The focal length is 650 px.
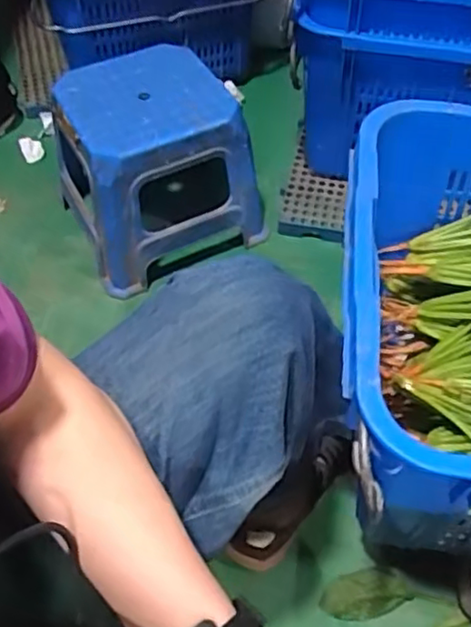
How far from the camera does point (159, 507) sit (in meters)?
0.39

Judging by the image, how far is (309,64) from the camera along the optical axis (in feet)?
3.07

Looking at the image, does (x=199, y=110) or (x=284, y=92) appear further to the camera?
(x=284, y=92)

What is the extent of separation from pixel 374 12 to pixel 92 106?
417 millimetres

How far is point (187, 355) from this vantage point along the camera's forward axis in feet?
1.35

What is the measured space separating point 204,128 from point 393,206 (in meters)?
0.28

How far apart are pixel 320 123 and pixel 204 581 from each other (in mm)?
806

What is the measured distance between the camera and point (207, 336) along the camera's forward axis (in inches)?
16.06

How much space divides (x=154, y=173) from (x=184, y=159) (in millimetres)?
46

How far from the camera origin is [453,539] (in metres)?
0.66

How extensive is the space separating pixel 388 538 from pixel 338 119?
0.61 meters

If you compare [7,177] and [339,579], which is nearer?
[339,579]

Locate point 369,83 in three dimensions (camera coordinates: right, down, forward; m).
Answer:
(0.193, -0.330, 0.917)

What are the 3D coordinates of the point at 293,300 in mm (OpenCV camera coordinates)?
(39, -9, 433)

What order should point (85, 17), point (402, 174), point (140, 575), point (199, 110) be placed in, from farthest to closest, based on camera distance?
point (85, 17) → point (199, 110) → point (402, 174) → point (140, 575)

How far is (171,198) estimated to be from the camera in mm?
1192

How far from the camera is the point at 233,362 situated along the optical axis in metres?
0.41

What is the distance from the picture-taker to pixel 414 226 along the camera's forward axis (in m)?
0.81

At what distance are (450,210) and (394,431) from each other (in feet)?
1.32

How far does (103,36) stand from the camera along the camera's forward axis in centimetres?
113.9

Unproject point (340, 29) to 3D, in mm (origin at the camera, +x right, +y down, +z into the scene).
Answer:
(142, -385, 860)

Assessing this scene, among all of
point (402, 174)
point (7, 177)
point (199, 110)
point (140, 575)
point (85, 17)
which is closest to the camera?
point (140, 575)

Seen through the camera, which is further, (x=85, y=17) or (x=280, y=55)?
(x=280, y=55)
